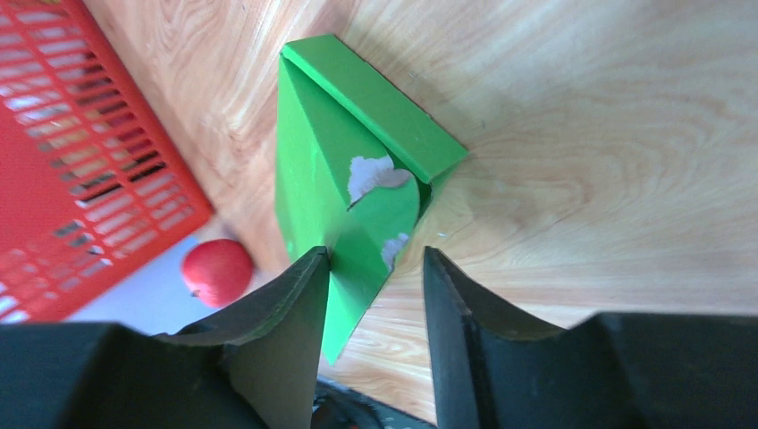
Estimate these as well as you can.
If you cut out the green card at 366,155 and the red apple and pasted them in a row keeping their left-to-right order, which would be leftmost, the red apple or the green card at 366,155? the red apple
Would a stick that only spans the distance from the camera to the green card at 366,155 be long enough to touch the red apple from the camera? no
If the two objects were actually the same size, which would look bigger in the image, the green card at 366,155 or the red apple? the green card
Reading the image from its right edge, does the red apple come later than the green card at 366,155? yes
